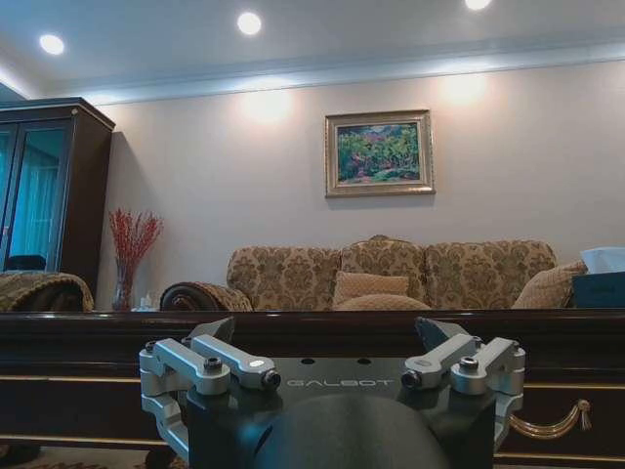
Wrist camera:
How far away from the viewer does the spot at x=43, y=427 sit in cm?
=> 62 cm
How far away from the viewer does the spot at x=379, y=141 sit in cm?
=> 296 cm
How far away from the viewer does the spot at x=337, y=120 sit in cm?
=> 303 cm
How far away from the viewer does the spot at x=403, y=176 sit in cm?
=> 289 cm
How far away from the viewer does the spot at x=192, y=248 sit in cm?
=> 299 cm
